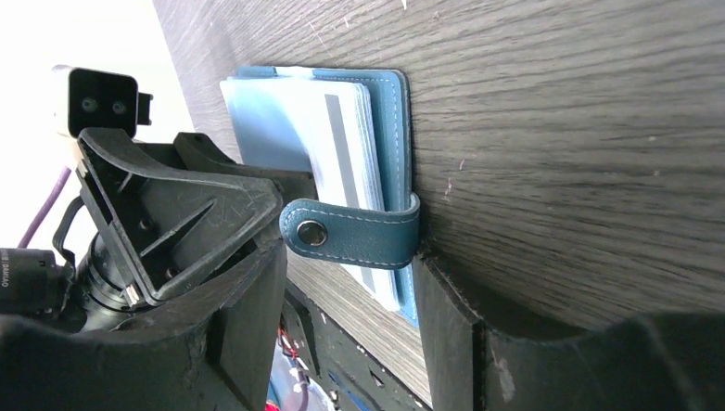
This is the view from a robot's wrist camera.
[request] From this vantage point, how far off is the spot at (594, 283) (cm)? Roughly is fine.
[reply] 9 cm
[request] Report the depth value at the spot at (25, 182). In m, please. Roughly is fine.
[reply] 0.52 m
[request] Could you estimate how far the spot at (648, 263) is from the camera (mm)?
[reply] 81 mm
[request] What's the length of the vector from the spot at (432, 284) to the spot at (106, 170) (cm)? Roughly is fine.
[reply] 18 cm
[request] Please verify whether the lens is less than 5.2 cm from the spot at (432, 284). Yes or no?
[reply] no
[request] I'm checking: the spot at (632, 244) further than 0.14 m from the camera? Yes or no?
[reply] no
